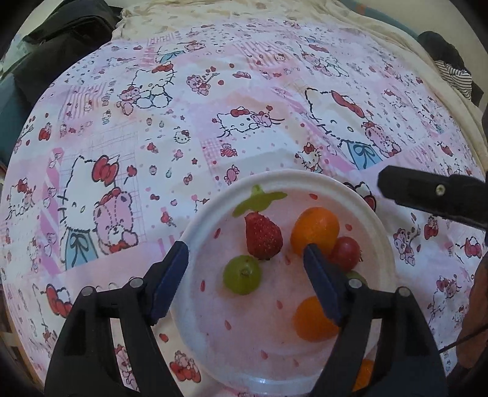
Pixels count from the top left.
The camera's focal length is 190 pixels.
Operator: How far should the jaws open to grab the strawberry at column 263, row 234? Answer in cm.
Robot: about 2.7 centimeters
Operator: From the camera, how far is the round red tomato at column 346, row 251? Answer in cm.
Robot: about 13.7 centimeters
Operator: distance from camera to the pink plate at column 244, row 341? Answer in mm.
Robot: about 121 millimeters
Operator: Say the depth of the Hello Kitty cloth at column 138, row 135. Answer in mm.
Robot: about 181 millimeters
